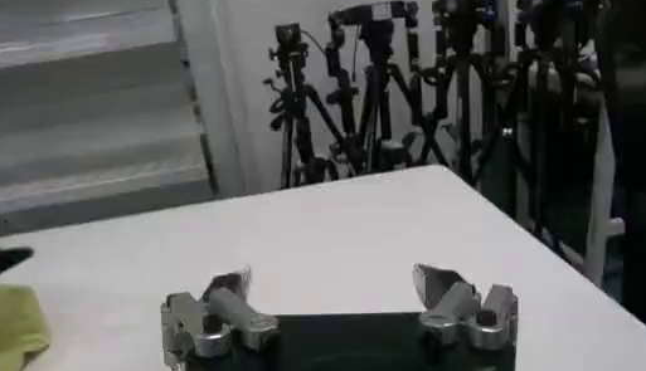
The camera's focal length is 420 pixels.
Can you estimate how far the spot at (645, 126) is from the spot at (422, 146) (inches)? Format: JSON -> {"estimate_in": 33.8}
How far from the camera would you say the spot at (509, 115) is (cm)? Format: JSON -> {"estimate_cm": 126.9}
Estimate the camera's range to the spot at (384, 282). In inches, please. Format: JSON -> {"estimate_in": 16.6}
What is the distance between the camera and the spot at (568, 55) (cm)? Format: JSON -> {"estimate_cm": 117.1}
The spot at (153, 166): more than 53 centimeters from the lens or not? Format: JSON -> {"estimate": true}
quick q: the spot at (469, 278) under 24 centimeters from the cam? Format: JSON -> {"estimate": false}
